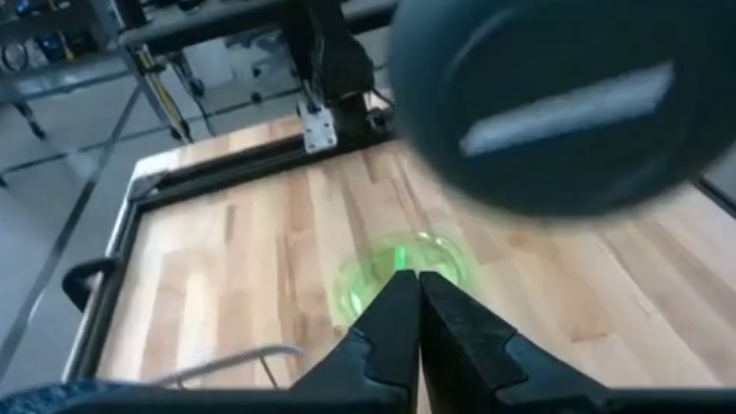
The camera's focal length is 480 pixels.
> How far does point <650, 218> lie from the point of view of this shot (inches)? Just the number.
20.7
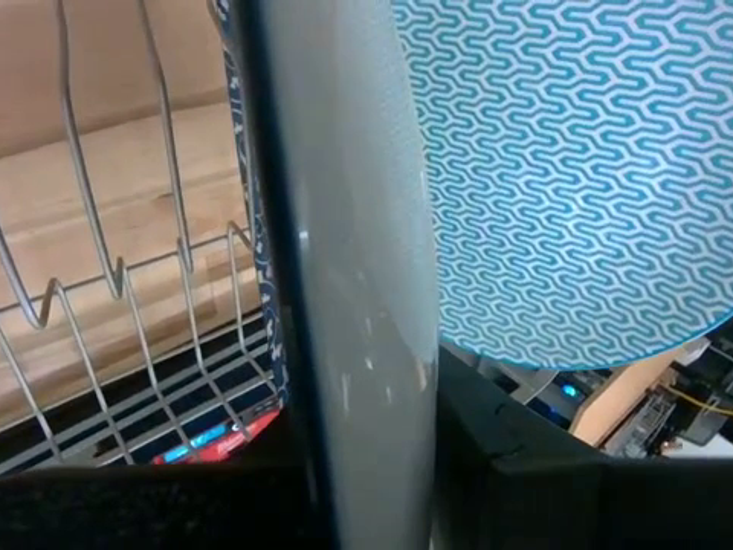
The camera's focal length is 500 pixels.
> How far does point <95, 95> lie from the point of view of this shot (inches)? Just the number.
7.8
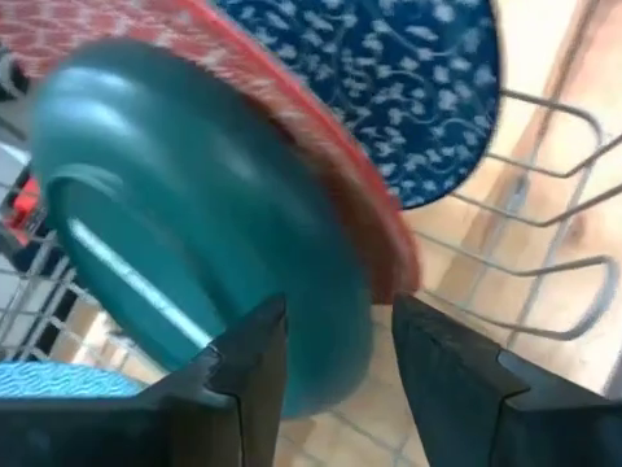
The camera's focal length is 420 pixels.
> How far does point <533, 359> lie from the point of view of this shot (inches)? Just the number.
8.3
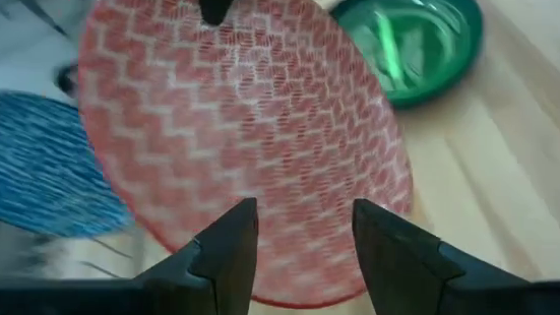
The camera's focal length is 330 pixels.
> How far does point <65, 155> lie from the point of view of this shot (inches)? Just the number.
14.0
